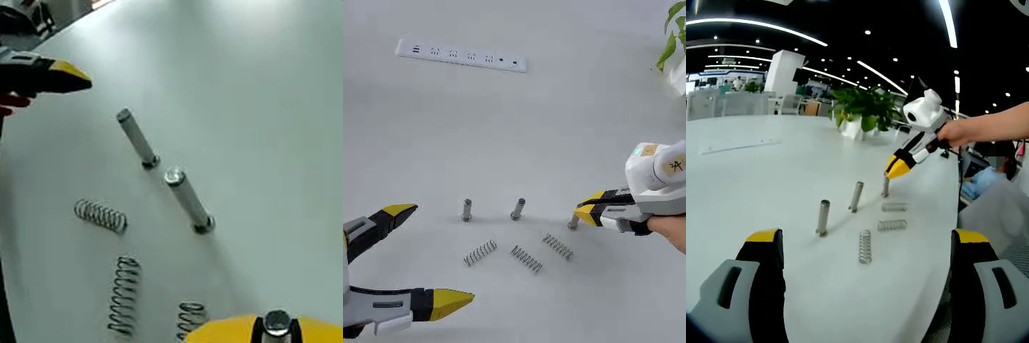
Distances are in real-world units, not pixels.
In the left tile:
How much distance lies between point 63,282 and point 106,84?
0.848ft

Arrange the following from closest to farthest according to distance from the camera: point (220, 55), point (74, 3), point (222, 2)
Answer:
point (220, 55) < point (222, 2) < point (74, 3)

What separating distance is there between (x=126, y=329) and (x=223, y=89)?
0.776 feet

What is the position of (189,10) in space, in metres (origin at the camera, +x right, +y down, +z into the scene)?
(0.014, -0.276, 0.476)

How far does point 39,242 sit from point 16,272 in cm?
3.9

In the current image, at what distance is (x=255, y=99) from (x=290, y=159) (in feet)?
0.27

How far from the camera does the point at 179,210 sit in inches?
8.94

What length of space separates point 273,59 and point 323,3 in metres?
0.19

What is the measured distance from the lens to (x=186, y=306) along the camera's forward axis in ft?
0.58

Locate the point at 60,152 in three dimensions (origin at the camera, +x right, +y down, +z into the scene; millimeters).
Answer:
(-129, -21, 333)

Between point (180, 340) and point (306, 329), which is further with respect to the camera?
point (180, 340)

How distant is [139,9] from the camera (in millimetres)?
572

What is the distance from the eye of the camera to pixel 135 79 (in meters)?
0.37

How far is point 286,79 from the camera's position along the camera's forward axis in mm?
279

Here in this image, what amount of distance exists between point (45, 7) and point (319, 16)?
2716 mm

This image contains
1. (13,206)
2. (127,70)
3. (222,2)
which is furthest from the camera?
(222,2)

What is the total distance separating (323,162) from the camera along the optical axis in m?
0.21

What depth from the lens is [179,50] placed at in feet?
1.26

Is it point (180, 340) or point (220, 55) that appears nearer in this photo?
point (180, 340)

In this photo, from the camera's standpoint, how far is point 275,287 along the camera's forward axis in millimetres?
166

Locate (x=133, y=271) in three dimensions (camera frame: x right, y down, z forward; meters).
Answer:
(-0.030, 0.070, 0.210)

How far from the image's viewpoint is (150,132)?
296 mm

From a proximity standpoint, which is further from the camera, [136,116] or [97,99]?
[97,99]
